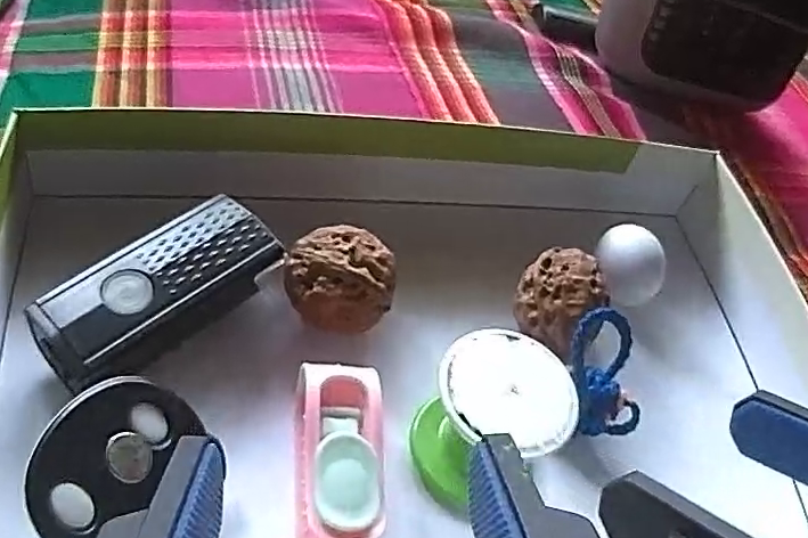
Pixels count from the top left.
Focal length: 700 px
Query: If the camera had to face the black remote near (151,294) squarely, which way would it rotate, right or left?
Result: Left.
Query: In normalised coordinates running from -1 at the right edge to +1 at the left edge, is the black remote near (151,294)'s horizontal coordinate positive or negative?
Result: Positive.
